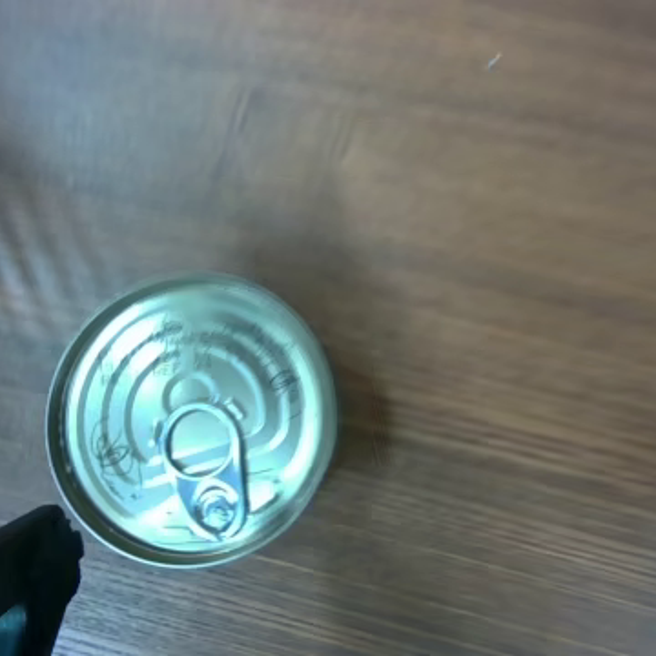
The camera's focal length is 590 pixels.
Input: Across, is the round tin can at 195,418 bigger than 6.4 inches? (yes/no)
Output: No.
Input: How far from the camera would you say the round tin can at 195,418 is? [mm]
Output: Approx. 156 millimeters.
